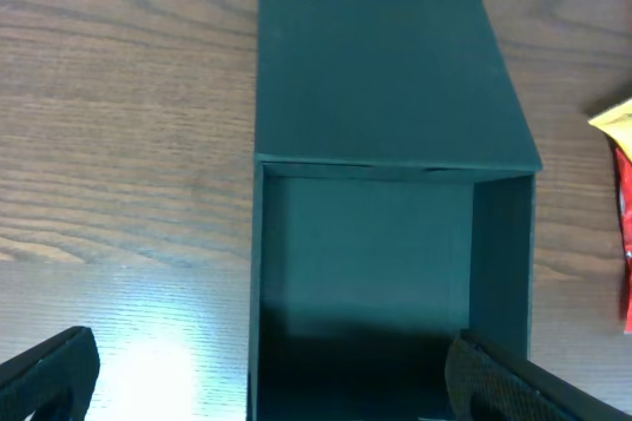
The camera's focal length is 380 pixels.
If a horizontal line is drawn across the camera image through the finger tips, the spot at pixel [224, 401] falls below it.
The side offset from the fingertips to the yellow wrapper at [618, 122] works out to 29 centimeters to the right.
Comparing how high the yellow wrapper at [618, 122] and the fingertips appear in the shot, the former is higher.
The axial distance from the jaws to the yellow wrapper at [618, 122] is 25 centimeters.
